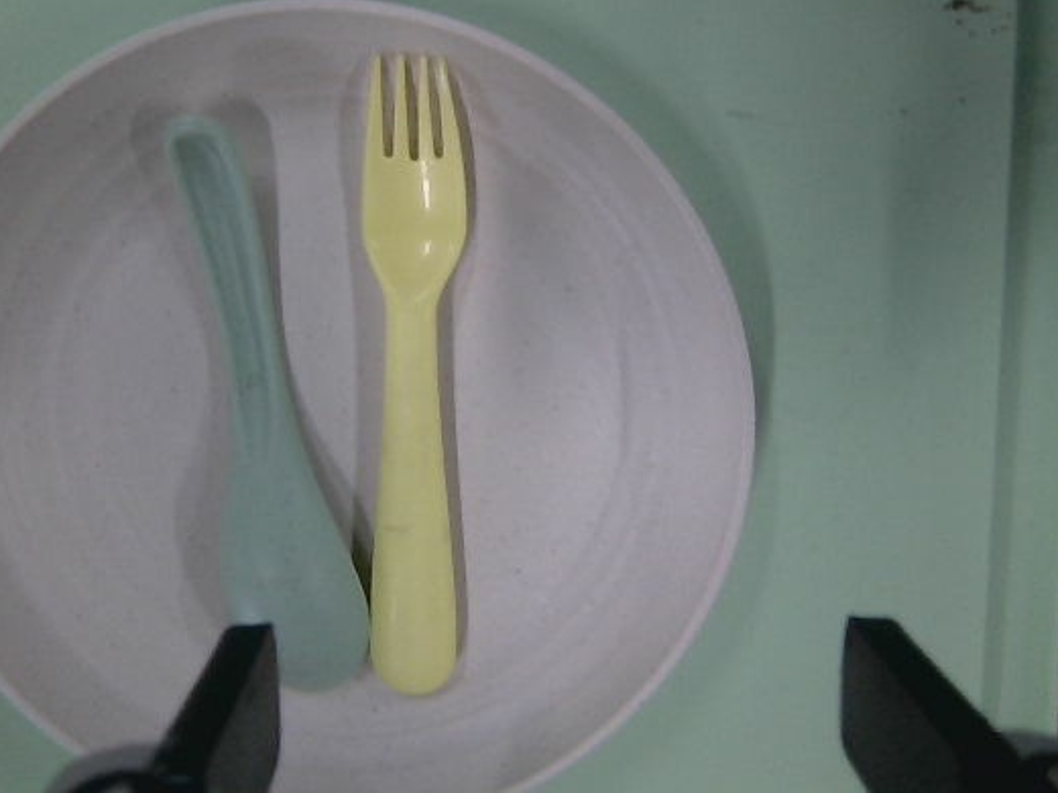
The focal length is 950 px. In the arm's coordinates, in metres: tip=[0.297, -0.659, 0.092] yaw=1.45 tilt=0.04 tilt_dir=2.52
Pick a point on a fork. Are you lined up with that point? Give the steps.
Fork: at (414, 173)
Where the gripper would land: (527, 507)
Offset right in the image: about -0.026 m
Offset up in the image: about 0.085 m
Image right, in the arm's axes = (cos(yaw), sin(yaw)) = (cos(1.45), sin(1.45)) = (0.121, 0.993)
Image up, in the arm's axes = (-sin(yaw), cos(yaw)) = (-0.993, 0.121)
Move = offset right * image right + offset up * image up = -0.026 * (0.121, 0.993) + 0.085 * (-0.993, 0.121) = (-0.088, -0.016) m
New position = tip + move = (0.297, -0.659) + (-0.088, -0.016) = (0.209, -0.675) m
Distance to move = sqrt((-0.088)^2 + (-0.016)^2) = 0.089 m
Lined up (within 0.02 m)? 0.089 >= 0.02, so no
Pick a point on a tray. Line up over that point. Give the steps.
Tray: at (843, 29)
Where the gripper would land: (527, 507)
Offset right in the image: about 0.080 m
Offset up in the image: about 0.120 m
Image right, in the arm's axes = (cos(yaw), sin(yaw)) = (cos(1.45), sin(1.45)) = (0.121, 0.993)
Image up, in the arm's axes = (-sin(yaw), cos(yaw)) = (-0.993, 0.121)
Move = offset right * image right + offset up * image up = 0.080 * (0.121, 0.993) + 0.120 * (-0.993, 0.121) = (-0.109, 0.094) m
New position = tip + move = (0.297, -0.659) + (-0.109, 0.094) = (0.188, -0.565) m
Distance to move = sqrt((-0.109)^2 + 0.094^2) = 0.144 m
Lined up before the move (within 0.02 m)? 0.144 >= 0.02, so no
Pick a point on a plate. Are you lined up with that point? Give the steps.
Plate: at (62, 428)
Where the gripper would land: (527, 507)
Offset right in the image: about -0.117 m
Offset up in the image: about 0.025 m
Image right, in the arm's axes = (cos(yaw), sin(yaw)) = (cos(1.45), sin(1.45)) = (0.121, 0.993)
Image up, in the arm's axes = (-sin(yaw), cos(yaw)) = (-0.993, 0.121)
Move = offset right * image right + offset up * image up = -0.117 * (0.121, 0.993) + 0.025 * (-0.993, 0.121) = (-0.039, -0.113) m
New position = tip + move = (0.297, -0.659) + (-0.039, -0.113) = (0.258, -0.772) m
Distance to move = sqrt((-0.039)^2 + (-0.113)^2) = 0.120 m
Lined up (within 0.02 m)? 0.120 >= 0.02, so no
